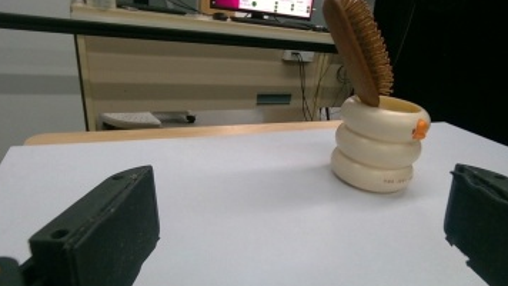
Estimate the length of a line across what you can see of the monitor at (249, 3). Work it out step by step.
Real size ~ 61.3 cm
Opposite edges: (211, 3), (313, 3)
Size in the image = 313 - 211 = 102 px
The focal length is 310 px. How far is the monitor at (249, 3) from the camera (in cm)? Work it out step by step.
Distance = focal length * real size / size in the image = 310 * 61.3 / 102 = 186.3 cm
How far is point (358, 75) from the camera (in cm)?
32.5
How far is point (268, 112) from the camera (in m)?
1.762
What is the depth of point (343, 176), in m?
0.381
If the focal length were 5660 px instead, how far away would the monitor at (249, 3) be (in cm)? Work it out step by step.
Distance = focal length * real size / size in the image = 5660 * 61.3 / 102 = 3401.5 cm
